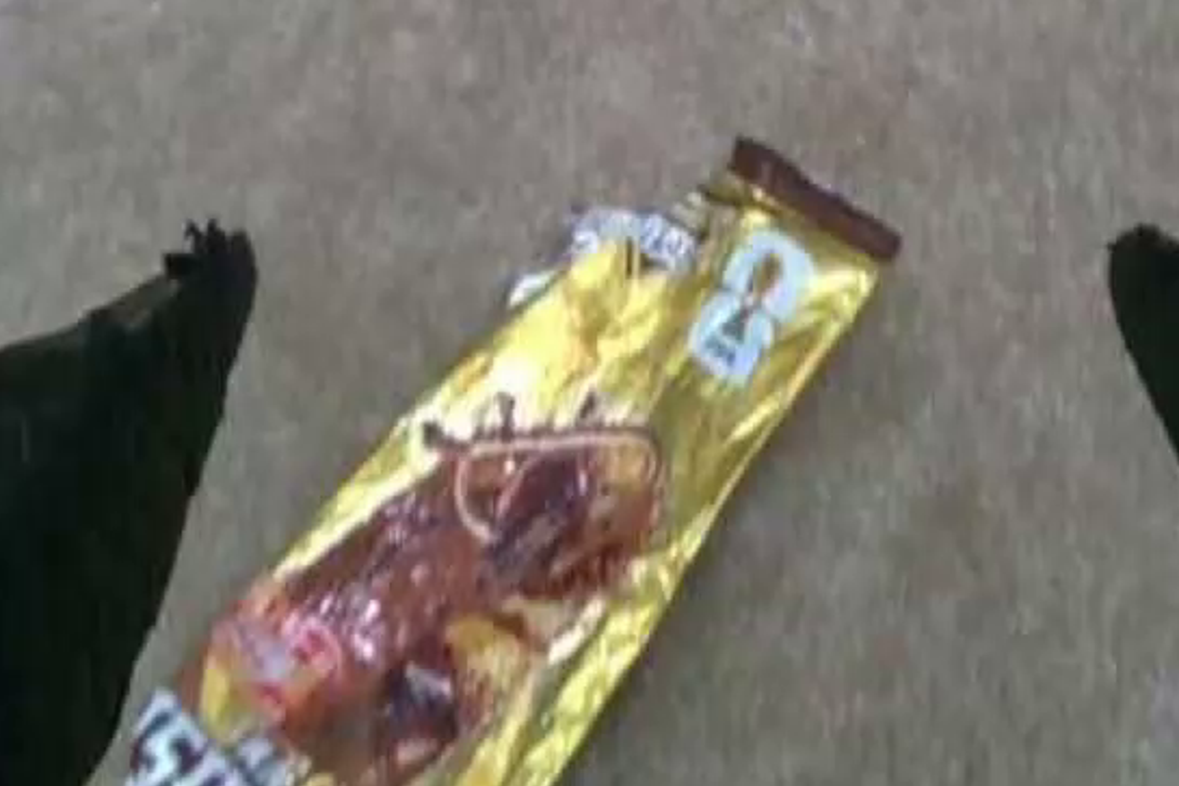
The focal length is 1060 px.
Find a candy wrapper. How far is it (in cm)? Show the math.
Pixel: (492, 574)
Edge pixels: (333, 496), (621, 680)
Span in pixels = √((621 − 333)² + (680 − 496)²) = 342 px
Physical span ≈ 7.2 cm
Distance from the camera = focal length × physical span ÷ span in pixels = 1060 × 7.2 ÷ 342 = 22.3 cm
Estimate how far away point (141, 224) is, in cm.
26.7
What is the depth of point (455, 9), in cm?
29.9
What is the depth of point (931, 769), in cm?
23.4
